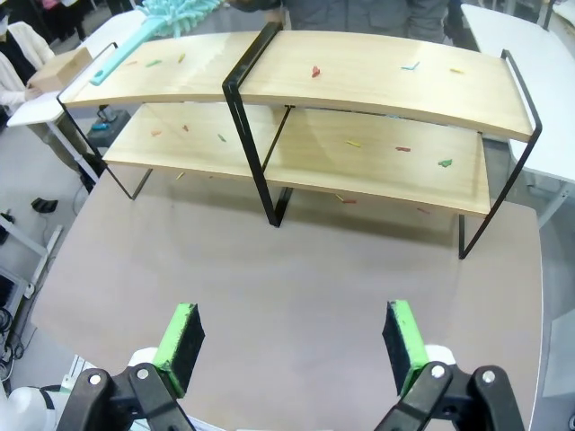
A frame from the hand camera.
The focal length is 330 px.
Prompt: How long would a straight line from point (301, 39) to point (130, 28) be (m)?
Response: 1.75 m

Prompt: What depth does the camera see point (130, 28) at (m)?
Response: 1.59 m

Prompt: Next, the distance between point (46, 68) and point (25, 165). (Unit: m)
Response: 1.78 m

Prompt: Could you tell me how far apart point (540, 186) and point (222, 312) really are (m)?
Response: 1.73 m

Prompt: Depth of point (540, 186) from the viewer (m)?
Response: 1.38 m

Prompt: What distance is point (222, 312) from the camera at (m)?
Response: 0.62 m

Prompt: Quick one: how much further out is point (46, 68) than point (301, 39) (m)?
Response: 0.88 m

